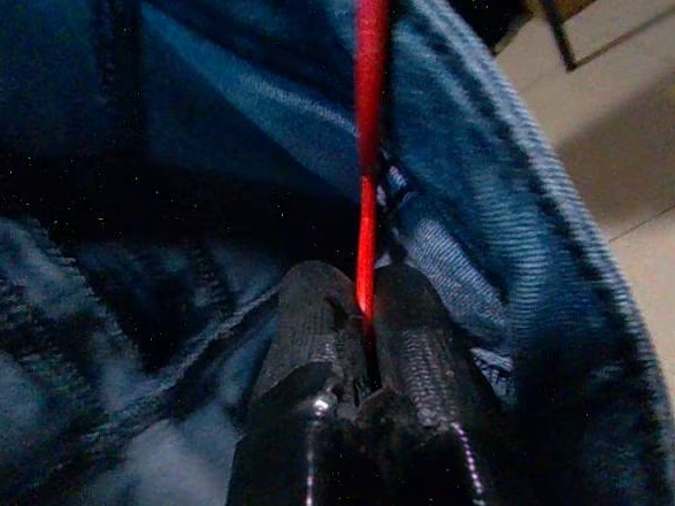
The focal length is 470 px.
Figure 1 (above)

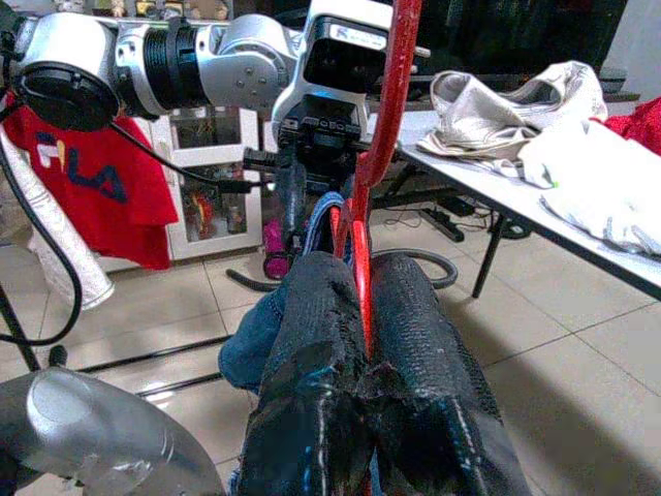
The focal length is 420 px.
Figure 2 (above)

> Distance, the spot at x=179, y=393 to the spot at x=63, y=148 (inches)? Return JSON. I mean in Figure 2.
{"value_in": 25.3}
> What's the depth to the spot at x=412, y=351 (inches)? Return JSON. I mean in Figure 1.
{"value_in": 2.6}
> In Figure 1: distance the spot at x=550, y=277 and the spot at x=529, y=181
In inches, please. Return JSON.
{"value_in": 0.6}
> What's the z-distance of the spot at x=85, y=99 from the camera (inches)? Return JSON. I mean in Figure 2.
{"value_in": 11.1}
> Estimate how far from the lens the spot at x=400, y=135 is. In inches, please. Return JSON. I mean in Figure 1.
{"value_in": 3.2}
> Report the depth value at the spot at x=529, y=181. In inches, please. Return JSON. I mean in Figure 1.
{"value_in": 2.5}
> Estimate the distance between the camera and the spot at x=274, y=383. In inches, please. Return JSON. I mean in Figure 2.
{"value_in": 2.4}
